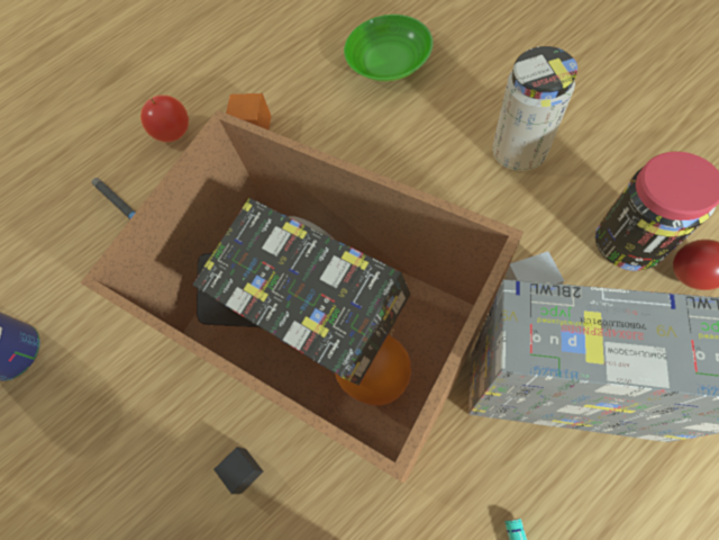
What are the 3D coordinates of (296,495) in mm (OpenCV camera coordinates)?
(-62, 220, 466)

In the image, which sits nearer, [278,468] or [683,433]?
[683,433]

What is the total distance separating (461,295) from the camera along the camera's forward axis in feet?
1.692

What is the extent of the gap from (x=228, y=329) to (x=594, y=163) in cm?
47.0

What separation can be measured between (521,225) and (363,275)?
263mm

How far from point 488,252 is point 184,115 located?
0.458 m

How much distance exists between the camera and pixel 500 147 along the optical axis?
567 millimetres

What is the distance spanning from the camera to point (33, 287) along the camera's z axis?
0.595 metres

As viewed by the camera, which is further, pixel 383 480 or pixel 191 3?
pixel 191 3

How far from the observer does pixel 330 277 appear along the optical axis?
382mm

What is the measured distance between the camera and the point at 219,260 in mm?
410

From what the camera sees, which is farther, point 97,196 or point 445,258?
point 97,196

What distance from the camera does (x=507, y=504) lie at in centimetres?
44.5

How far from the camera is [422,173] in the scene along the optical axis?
1.969 ft

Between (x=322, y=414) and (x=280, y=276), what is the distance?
0.579ft

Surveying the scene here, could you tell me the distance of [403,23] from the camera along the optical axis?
2.234ft

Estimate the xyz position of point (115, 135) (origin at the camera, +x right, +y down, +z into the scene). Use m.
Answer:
(-0.356, -0.196, 0.684)
